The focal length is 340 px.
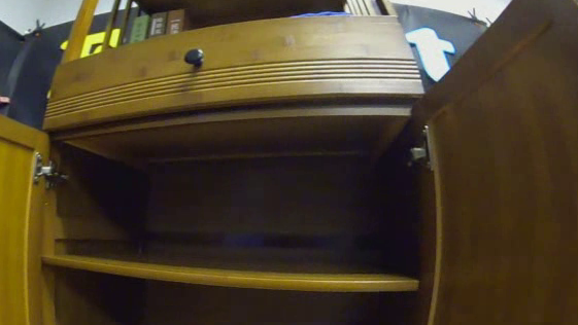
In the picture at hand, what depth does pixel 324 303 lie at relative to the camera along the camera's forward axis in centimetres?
64.1

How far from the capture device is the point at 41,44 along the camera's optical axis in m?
0.996

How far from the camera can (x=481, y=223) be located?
238 millimetres

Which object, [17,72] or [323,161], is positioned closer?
[323,161]

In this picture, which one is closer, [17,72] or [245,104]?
[245,104]

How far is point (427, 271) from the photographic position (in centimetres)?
31.9

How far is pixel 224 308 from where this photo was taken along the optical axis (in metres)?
0.644

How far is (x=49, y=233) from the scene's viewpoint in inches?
15.75

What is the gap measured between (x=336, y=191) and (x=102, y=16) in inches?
45.02

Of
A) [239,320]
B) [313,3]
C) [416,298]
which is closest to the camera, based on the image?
[416,298]

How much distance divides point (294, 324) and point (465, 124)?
0.575m

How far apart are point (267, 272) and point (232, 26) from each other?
0.392 m

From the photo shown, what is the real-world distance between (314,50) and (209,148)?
279mm

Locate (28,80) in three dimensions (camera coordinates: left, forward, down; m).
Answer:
(0.933, 0.922, -0.401)

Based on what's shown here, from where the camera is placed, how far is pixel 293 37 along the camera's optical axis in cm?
41.9

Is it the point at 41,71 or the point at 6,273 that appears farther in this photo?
the point at 41,71

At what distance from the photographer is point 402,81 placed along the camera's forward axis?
380mm

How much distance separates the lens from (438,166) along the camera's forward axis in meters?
0.325

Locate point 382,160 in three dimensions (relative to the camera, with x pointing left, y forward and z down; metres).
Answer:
(-0.165, 0.563, -0.007)

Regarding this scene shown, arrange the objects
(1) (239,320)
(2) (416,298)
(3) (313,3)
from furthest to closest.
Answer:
(3) (313,3), (1) (239,320), (2) (416,298)

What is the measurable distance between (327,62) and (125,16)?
0.628 meters

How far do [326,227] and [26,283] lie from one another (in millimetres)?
551

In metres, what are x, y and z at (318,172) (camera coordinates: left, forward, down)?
(-0.063, 0.686, 0.022)
